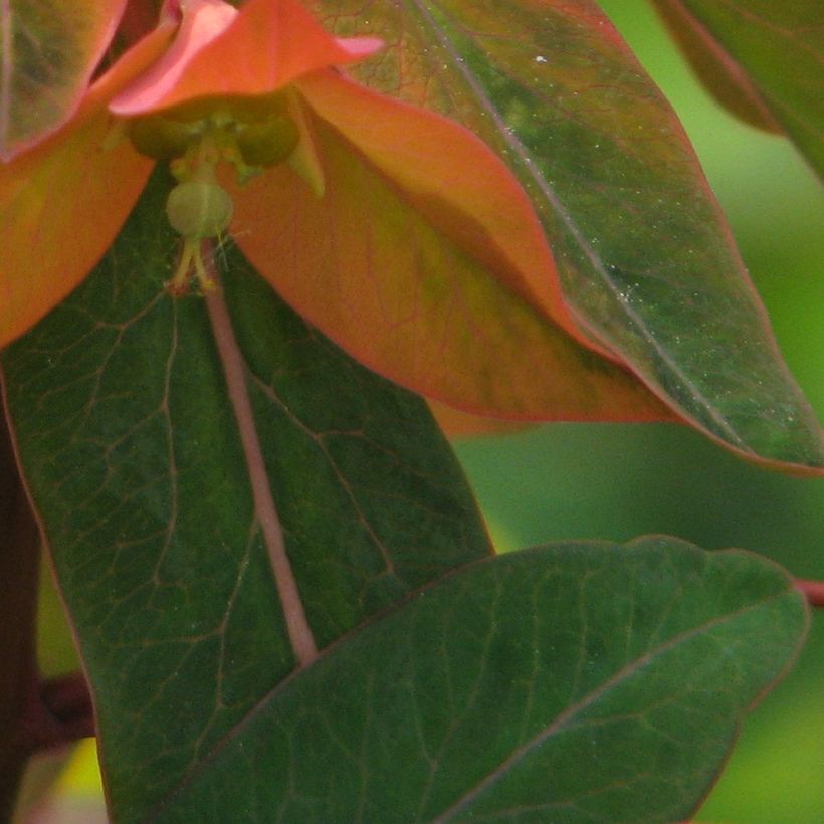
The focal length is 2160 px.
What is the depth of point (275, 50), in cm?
9.3
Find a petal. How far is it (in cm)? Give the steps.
Position in the image: (428, 270)
Endpoints: (277, 168), (669, 418)
Span in the image = sqrt((669 - 277)^2 + (418 - 168)^2) = 465 px
Actual span: about 2.5 cm
Distance = focal length * actual span / span in the image = 2160 * 2.5 / 465 = 11.6 cm
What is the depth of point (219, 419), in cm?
13.2
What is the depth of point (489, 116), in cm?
11.5
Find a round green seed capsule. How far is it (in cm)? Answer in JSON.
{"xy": [199, 209], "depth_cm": 11.1}
